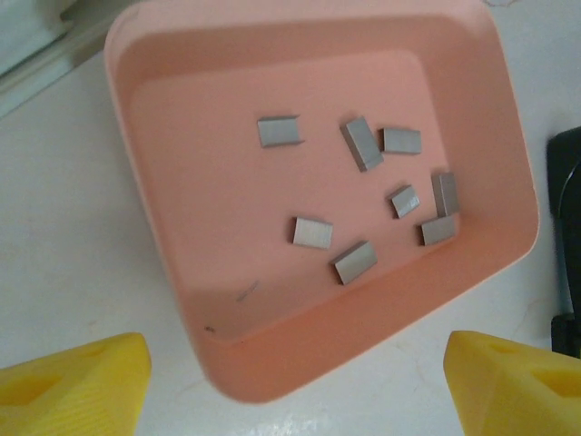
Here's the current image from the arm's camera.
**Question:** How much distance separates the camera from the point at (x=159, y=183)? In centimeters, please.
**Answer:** 14.4

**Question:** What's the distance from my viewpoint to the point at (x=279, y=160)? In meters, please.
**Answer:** 0.167

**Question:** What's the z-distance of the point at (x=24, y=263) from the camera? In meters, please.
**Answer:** 0.123

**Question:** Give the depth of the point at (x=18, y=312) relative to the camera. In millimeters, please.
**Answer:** 122

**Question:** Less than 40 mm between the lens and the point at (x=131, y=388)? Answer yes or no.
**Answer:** no

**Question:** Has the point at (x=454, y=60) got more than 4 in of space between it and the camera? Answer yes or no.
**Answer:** yes

